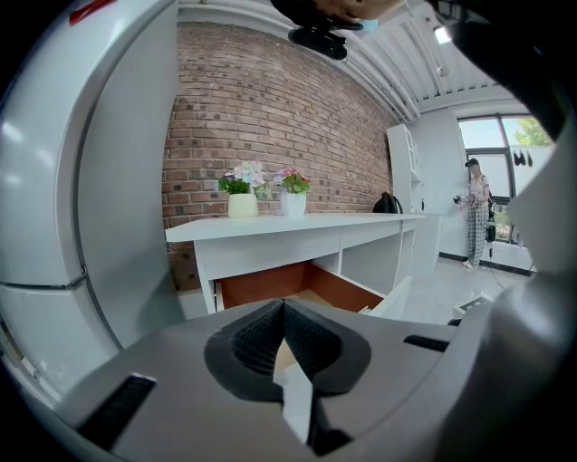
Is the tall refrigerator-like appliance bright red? No, it is white or light grey.
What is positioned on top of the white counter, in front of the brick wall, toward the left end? Two potted flower arrangements are on that part of the counter.
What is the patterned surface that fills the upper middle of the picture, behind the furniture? It is a brick wall.
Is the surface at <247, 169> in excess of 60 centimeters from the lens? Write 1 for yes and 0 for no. 0
